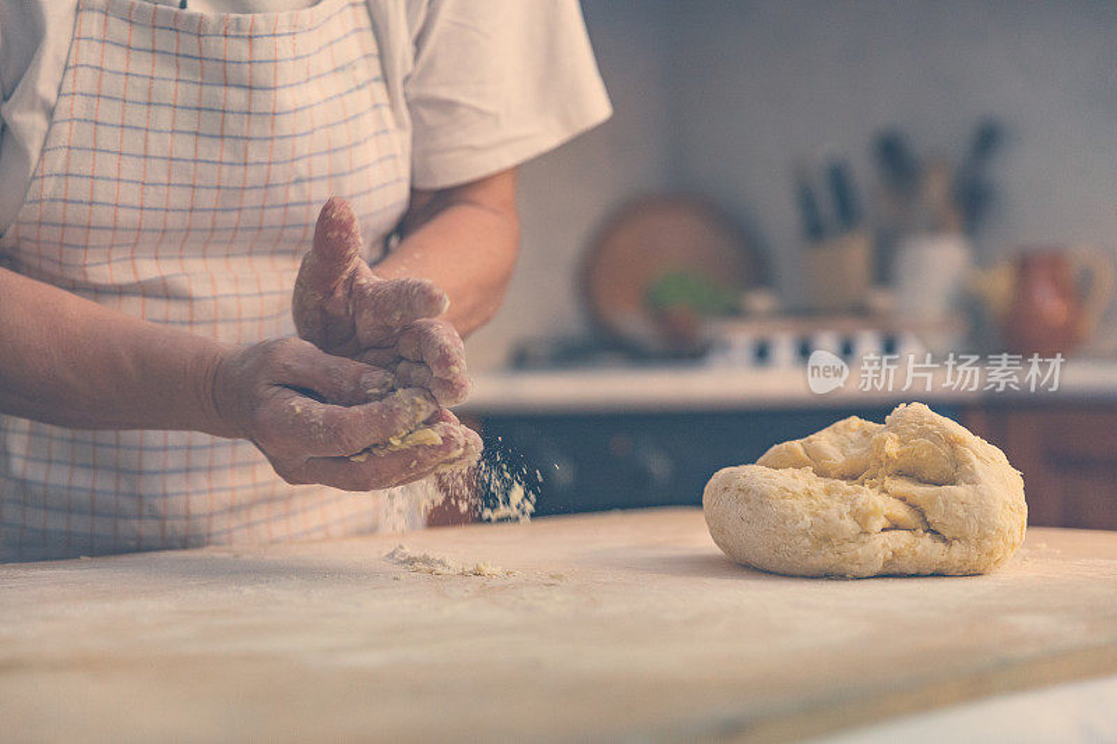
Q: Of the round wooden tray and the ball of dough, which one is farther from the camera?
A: the round wooden tray
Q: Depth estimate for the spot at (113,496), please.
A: roughly 5.0 feet
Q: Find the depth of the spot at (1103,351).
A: roughly 8.3 feet
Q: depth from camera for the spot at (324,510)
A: roughly 5.2 feet
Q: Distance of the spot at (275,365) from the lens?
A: roughly 4.2 feet
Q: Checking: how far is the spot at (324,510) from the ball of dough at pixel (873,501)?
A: roughly 1.7 feet
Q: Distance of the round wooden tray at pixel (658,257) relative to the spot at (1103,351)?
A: roughly 2.4 feet
